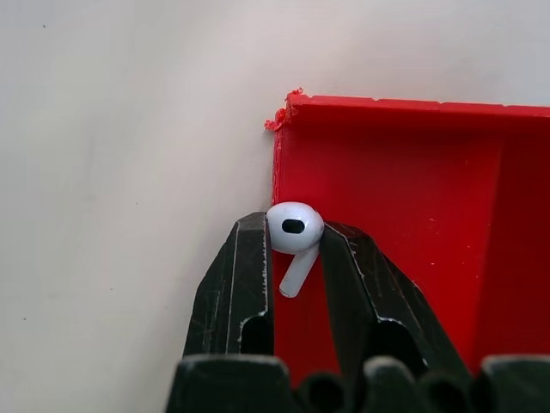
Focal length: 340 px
In the real scene, the spot at (x=505, y=78) and the spot at (x=441, y=89) are separated by 20 millimeters, point to point.
Measured point to point, the spot at (x=258, y=70) and the spot at (x=349, y=237) are 55 millimeters apart.
Measured from the camera, the spot at (x=441, y=89) is 101 millimeters away.
Between the spot at (x=518, y=97) and the spot at (x=200, y=71), the distance is 96 millimeters.
From where the picture was taken, the spot at (x=518, y=97) is about 102 millimeters away.
